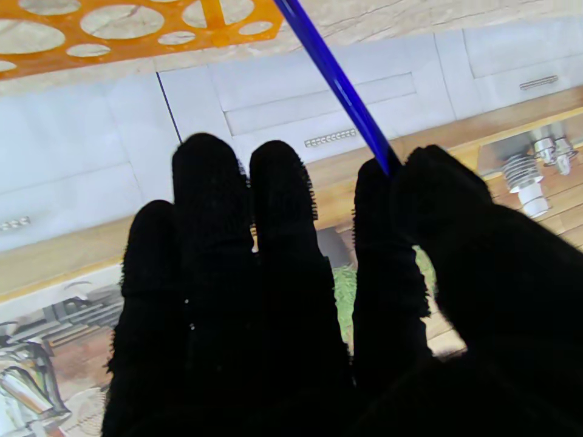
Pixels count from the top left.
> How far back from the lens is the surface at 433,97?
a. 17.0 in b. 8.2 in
a
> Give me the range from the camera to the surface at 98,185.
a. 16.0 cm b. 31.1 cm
b
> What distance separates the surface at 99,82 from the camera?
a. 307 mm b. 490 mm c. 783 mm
a
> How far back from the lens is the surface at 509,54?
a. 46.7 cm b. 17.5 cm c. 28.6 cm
a
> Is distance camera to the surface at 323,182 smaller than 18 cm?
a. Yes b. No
b
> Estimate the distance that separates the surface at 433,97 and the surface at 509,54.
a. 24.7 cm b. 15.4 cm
b
